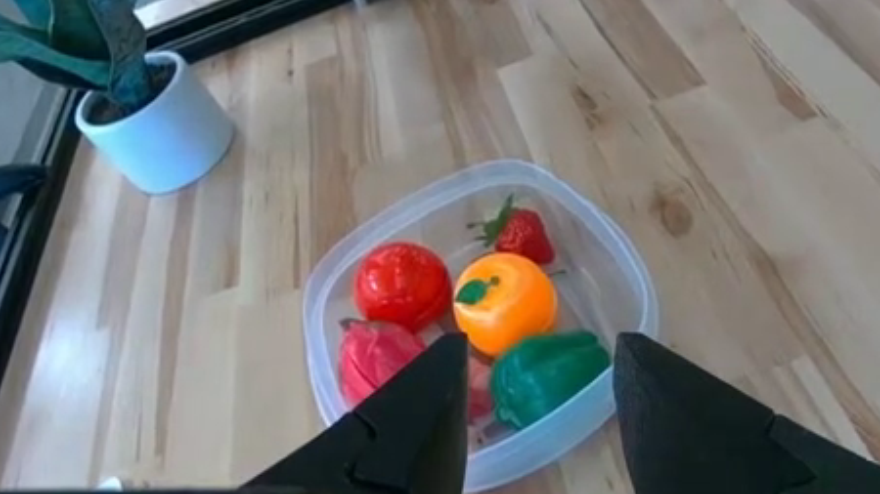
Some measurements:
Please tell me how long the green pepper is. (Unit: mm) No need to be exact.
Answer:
Around 57 mm
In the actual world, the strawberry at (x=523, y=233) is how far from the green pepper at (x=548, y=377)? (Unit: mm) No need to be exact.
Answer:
Around 106 mm
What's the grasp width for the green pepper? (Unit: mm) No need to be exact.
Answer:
Around 33 mm
